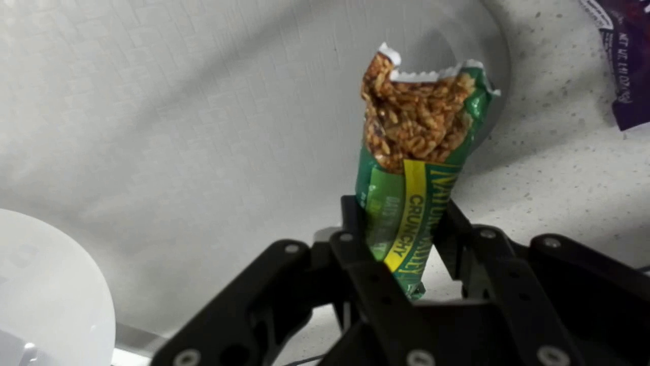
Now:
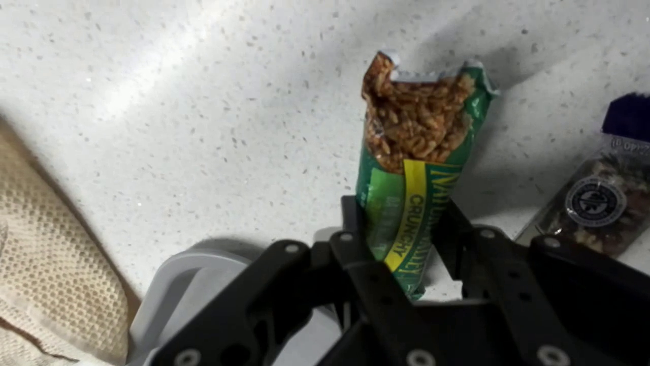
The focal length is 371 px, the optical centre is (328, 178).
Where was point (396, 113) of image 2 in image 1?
moved
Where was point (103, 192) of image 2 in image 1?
out of view
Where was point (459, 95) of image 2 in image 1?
moved
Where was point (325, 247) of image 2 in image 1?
on the gripper
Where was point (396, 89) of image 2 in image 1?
moved
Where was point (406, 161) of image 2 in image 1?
moved
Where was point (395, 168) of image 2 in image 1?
moved
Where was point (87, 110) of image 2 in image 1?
out of view
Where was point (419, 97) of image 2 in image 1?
moved
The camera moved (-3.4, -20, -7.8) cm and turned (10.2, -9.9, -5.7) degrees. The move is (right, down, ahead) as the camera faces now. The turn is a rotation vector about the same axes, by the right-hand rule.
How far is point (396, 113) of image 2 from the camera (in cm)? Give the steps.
In image 1: it moved, so can't triangulate
Estimated depth ≈ 12.2 cm
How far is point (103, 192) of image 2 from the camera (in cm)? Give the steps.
In image 1: out of view, so can't triangulate
Estimated depth ≈ 23.9 cm
